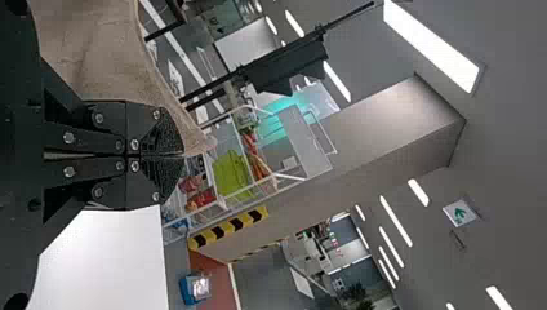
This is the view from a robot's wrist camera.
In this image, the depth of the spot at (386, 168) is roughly 2.64 m.
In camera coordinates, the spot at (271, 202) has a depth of 2.59 m.
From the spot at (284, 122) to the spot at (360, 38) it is 2.25 m.
